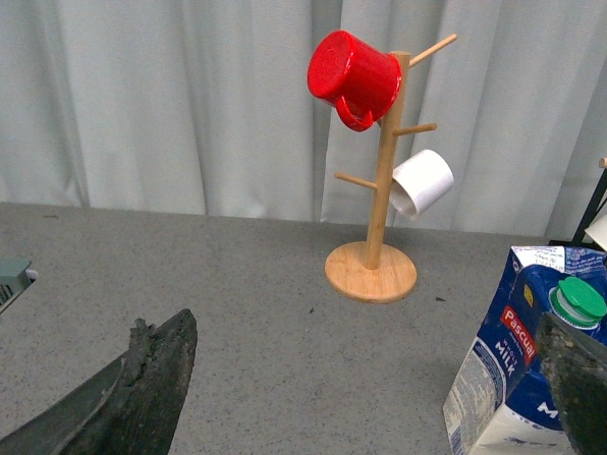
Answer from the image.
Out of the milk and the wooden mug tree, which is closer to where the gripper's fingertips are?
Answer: the milk
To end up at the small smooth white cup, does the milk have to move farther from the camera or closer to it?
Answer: farther
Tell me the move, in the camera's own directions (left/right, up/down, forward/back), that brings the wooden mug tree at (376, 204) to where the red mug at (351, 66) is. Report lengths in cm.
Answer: left by 4.0 cm, then up by 11.0 cm, then back by 14.3 cm
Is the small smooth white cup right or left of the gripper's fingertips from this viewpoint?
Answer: right
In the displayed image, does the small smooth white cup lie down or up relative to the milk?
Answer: up
